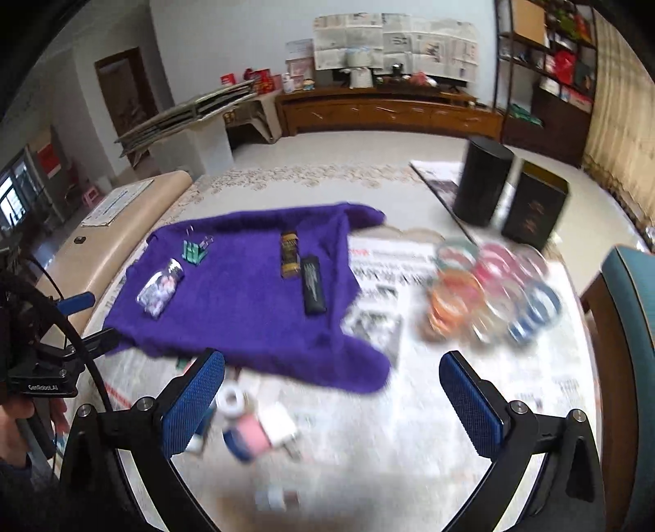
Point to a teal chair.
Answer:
[631, 327]

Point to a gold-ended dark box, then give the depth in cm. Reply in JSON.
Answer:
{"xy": [289, 254], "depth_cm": 30.7}

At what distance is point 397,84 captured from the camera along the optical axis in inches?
55.33

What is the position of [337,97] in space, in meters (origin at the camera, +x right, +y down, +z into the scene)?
(0.042, -1.439, 1.620)

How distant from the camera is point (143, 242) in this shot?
41.7 centimetres

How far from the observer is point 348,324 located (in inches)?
9.94

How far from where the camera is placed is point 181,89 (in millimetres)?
1850

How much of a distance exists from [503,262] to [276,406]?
0.252 meters

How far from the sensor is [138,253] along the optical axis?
0.395m

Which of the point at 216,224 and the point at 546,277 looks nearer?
the point at 546,277

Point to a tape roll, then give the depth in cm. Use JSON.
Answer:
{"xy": [229, 399], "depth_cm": 18.6}

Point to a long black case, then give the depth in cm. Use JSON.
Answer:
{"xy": [312, 290], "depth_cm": 26.6}

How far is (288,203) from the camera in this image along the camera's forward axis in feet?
1.359

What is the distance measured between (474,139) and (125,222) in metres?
0.664

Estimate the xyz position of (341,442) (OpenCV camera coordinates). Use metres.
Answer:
(0.007, 0.137, 0.179)

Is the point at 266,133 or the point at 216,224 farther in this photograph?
the point at 266,133

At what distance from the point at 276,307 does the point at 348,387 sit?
0.386ft

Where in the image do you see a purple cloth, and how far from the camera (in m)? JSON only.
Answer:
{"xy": [249, 303], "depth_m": 0.279}

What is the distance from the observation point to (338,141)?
5.476ft

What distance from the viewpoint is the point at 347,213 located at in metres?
0.312

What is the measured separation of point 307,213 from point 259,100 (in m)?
1.881

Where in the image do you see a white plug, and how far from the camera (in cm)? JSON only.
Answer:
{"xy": [283, 428], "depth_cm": 17.0}

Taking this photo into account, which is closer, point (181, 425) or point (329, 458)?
point (181, 425)
